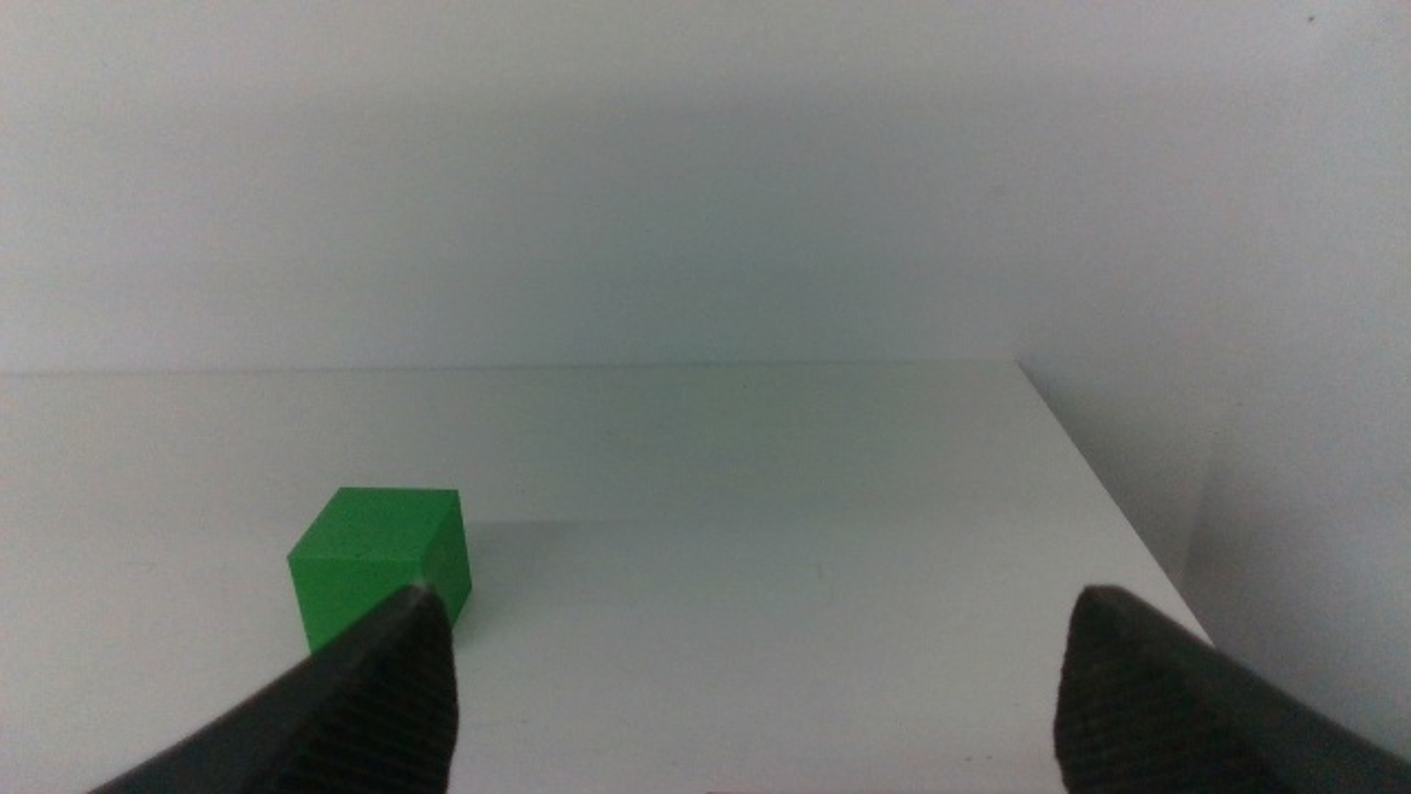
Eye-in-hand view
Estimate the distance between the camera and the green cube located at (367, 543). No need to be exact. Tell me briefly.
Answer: The green cube located at (367, 543) sits about 0.38 metres away.
